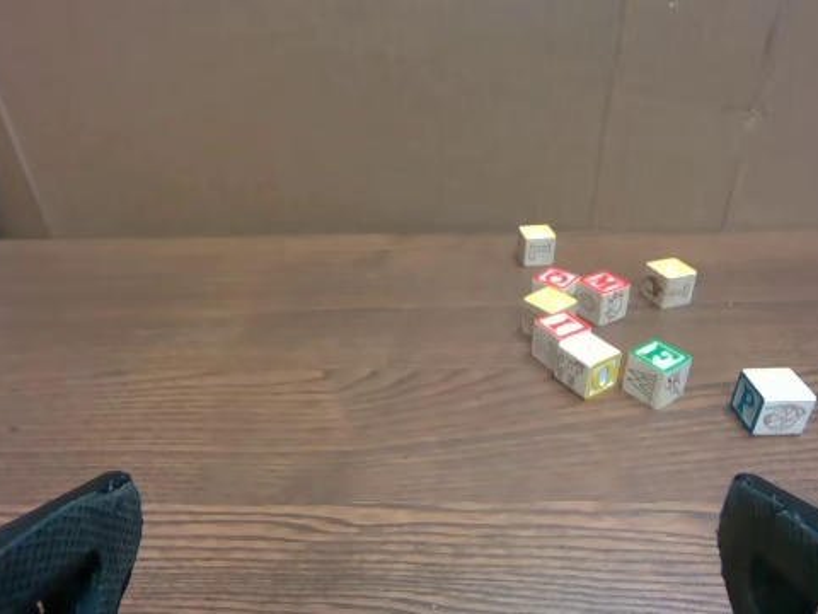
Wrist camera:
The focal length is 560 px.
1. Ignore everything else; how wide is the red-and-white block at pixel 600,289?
roughly 40 millimeters
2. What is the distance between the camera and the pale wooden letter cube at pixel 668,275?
Somewhere near 453 millimeters.
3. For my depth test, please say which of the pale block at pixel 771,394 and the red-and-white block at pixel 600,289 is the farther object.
I'd go with the red-and-white block.
